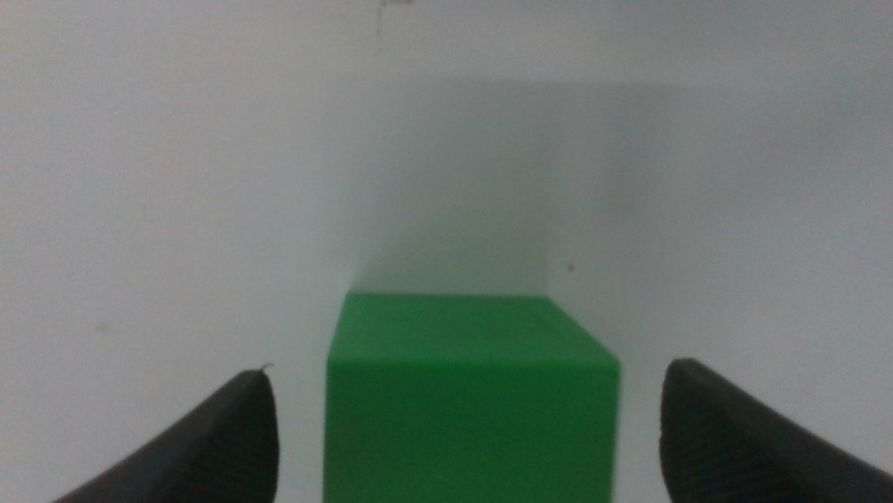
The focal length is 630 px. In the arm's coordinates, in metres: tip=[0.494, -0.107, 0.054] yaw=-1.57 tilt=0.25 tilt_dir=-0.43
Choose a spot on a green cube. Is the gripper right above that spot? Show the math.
Green cube: at (472, 398)
Going straight down, the gripper lands at: (473, 406)
Offset right in the image ≈ -0.001 m
Offset up in the image ≈ 0.004 m
Image right, in the arm's axes = (cos(yaw), sin(yaw)) = (cos(-1.57), sin(-1.57)) = (0.001, -1.000)
Image up, in the arm's axes = (-sin(yaw), cos(yaw)) = (1.000, 0.001)
Move = offset right * image right + offset up * image up = -0.001 * (0.001, -1.000) + 0.004 * (1.000, 0.001) = (0.004, 0.001) m
Goal = tip + move = (0.494, -0.107) + (0.004, 0.001) = (0.498, -0.106) m
Length of the move = sqrt(0.004^2 + 0.001^2) = 0.004 m
Lined up (within 0.02 m)? 0.004 < 0.02, so yes
